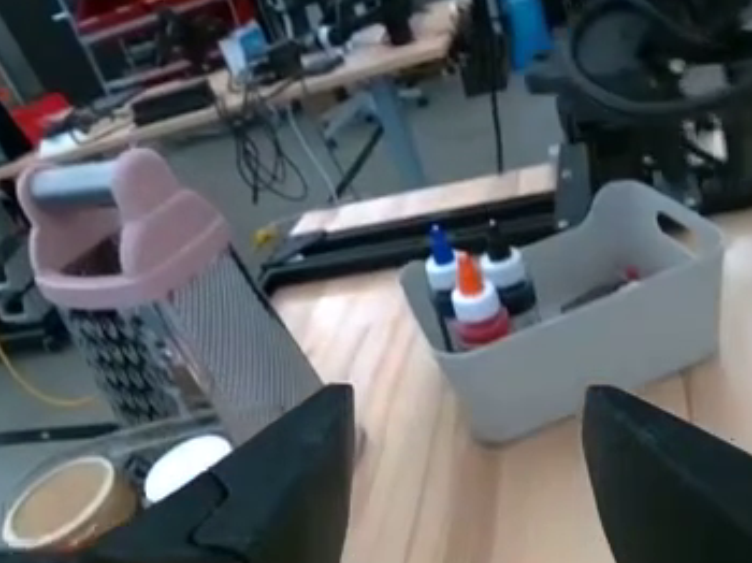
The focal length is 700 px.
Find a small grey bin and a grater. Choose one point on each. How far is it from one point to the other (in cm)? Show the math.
Small grey bin: at (634, 336), depth ~ 42.2 cm
Grater: at (185, 344), depth ~ 38.0 cm
Offset across the image ~ 25.9 cm
Depth offset = 42.2 - 38.0 = 4.2 cm
Distance = sqrt(offset across the image**2 + depth offset**2) = sqrt(25.9**2 + 4.2**2) = 26.2 cm
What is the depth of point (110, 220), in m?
0.430
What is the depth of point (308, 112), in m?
3.696
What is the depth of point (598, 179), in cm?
59.9
